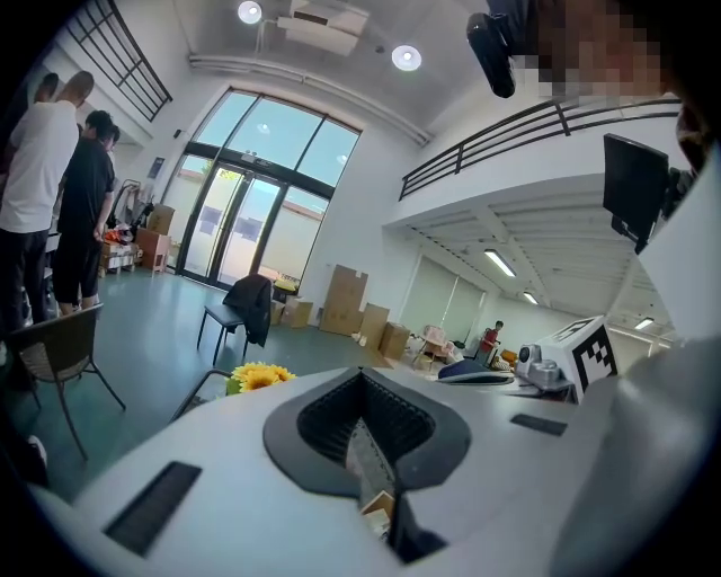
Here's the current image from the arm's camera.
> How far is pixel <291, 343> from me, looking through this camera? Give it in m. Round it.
Roughly 2.17 m.
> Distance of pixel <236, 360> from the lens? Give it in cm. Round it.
Roughly 138 cm.
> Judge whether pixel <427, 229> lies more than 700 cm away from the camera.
No.
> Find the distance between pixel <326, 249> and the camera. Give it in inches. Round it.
Roughly 127 in.
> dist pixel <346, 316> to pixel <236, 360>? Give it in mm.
Roughly 2042 mm.
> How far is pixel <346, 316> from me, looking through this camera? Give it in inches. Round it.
Roughly 125 in.
